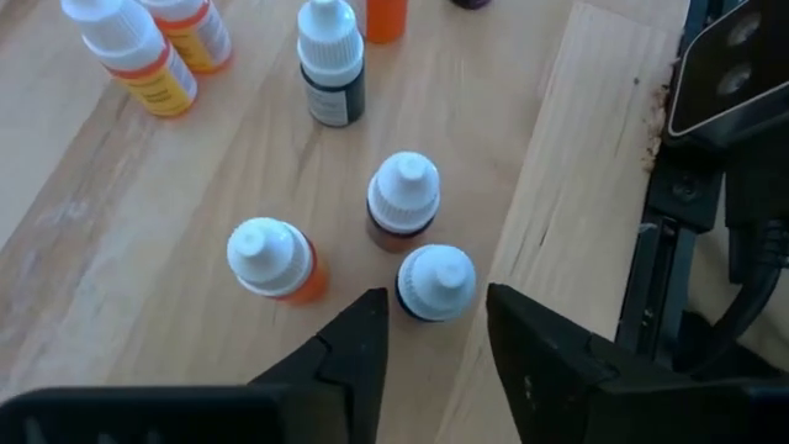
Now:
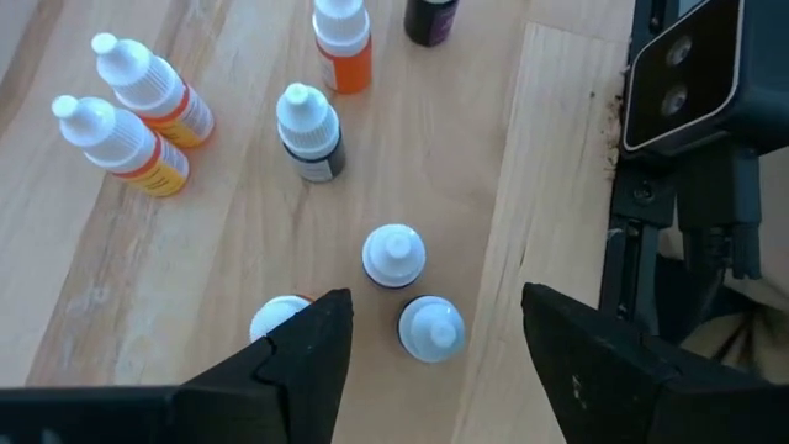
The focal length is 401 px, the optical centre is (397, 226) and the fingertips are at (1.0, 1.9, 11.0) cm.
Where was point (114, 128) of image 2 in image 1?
[119, 8]
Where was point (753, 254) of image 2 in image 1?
out of view
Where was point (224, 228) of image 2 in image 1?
[223, 159]
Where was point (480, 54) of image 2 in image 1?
[521, 24]
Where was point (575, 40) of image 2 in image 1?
[623, 22]
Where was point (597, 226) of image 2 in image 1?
[628, 218]
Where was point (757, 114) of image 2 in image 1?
out of view
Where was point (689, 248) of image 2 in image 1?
[737, 247]
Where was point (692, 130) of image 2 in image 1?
[754, 107]
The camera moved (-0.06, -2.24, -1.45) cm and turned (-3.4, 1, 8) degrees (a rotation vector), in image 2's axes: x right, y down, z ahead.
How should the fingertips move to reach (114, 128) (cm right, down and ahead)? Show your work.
Match in image 1: (119, 8)
Lens distortion: small
Without the rotation = (119, 8) rotated by (3.4, -1, -8) degrees = (68, 17)
Disparity in y = 17 − 128 = -111 px
Pixels from centre = 17 − 226 = -209 px
Depth = (focal length × move down − pixels from centre × move ahead) ÷ disparity = (401 × (-2.24) − (-209) × (-1.45)) ÷ (-111) = (-898.24 − 303.05) ÷ (-111) = -1201.29 ÷ (-111) = 10.8 cm
Right of the camera = (x − centre x) × depth ÷ focal length = (114 − 397) × 10.8 ÷ 401 = -7.6 cm
Down from the camera = (y − centre y) × depth ÷ focal length = (128 − 226) × 10.8 ÷ 401 = -2.6 cm
From the fingertips = (right, down, depth) − fingertips = (-7.6, -2.6, 10.8) − (1.0, 1.9, 11.0) = (-8.6, -4.5, -0.2) cm
Is that point where the fingertips would close? no
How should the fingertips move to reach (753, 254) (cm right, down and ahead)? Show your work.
Match in image 1: out of view, so can't triangulate
Depth ≈ 11.5 cm
Right of the camera ≈ 10.4 cm
Down from the camera ≈ 0.8 cm
From the fingertips = (right, down, depth) − fingertips = (10.4, 0.8, 11.5) − (1.0, 1.9, 11.0) = (9.4, -1.1, 0.5) cm
Is that point where the fingertips would close? no
